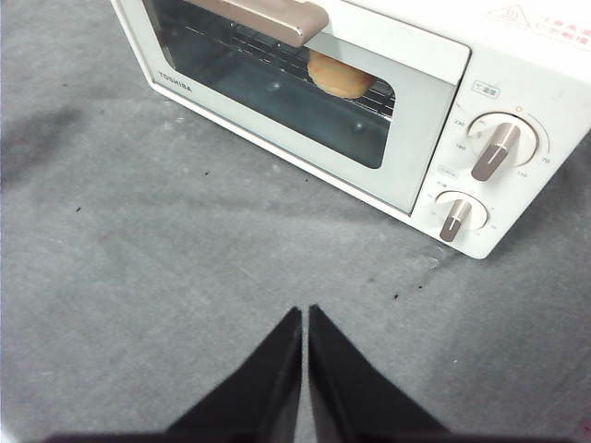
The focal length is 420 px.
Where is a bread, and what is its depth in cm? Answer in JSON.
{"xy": [338, 77], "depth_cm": 31.7}
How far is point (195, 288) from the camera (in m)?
0.353
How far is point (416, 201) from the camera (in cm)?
32.1
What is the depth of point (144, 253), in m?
0.370
